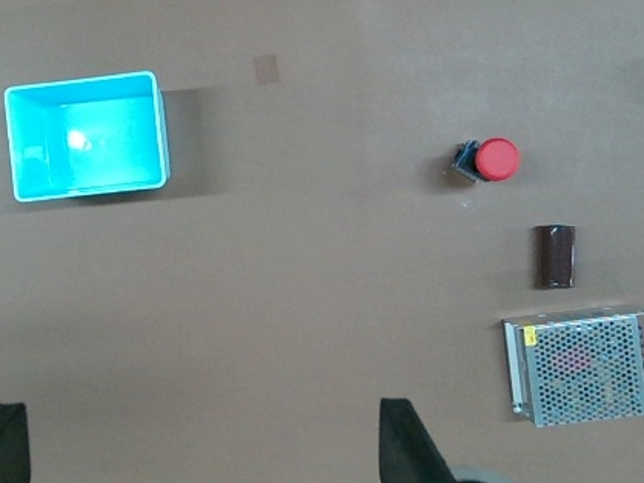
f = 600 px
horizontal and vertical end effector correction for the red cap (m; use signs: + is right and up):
+0.235, +0.060
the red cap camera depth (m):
0.529
